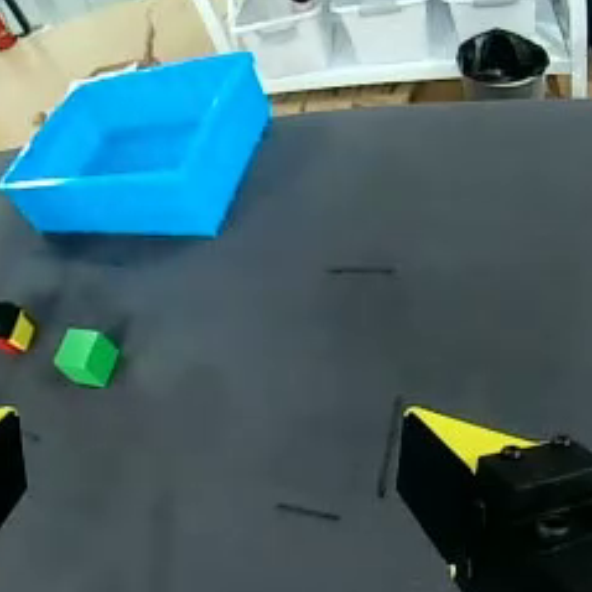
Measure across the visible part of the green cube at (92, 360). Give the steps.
Physical size ≈ 4.2 cm
Edge pixels: (61, 344), (114, 371)
Size in the image = √((114 - 61)² + (371 - 344)²) = 59 px
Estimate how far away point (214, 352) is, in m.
0.342
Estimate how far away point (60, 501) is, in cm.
30.3
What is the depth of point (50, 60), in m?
3.170
